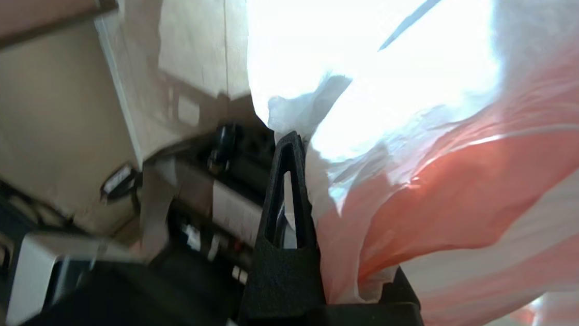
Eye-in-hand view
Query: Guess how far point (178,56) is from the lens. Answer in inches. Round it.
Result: roughly 26 inches
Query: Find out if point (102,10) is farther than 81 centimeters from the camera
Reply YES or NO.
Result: NO
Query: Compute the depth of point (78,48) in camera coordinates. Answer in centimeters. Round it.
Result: roughly 72 centimeters
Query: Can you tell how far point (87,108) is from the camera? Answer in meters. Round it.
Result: roughly 0.79 meters
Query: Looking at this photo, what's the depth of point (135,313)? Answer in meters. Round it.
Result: roughly 0.32 meters
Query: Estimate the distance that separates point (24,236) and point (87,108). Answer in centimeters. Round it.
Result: roughly 52 centimeters
